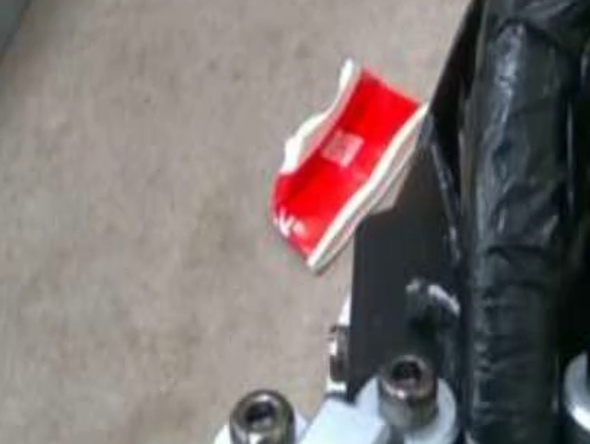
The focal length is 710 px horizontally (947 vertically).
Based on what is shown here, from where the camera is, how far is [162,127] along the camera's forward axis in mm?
726

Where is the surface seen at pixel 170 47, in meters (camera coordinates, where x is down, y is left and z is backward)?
(-0.144, 0.133, -0.796)

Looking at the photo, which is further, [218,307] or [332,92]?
[332,92]

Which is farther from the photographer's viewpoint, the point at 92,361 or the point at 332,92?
the point at 332,92

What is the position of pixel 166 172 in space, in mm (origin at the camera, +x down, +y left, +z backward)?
(-35, 119, -691)

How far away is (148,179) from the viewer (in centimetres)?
69.1

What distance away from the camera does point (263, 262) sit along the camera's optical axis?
605mm

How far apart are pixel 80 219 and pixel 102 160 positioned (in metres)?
0.06

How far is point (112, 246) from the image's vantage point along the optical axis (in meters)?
0.65

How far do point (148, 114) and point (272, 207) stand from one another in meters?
0.18

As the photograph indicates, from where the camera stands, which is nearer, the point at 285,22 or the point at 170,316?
the point at 170,316

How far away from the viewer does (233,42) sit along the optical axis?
776mm

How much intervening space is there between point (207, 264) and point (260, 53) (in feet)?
0.71

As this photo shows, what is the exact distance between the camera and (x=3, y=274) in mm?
666

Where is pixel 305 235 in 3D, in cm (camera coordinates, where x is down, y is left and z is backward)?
(0.8, -1.1, -59.3)

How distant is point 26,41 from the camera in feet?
2.82

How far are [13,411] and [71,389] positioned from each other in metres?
0.05

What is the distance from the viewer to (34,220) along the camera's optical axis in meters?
0.69

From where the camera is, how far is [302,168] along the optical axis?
0.61 m

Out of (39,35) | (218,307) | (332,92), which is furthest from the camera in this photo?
(39,35)

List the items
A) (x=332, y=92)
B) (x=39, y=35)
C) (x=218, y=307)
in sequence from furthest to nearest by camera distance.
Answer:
1. (x=39, y=35)
2. (x=332, y=92)
3. (x=218, y=307)

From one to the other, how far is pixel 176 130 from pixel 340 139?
18.4 cm

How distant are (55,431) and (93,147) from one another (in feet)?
0.80
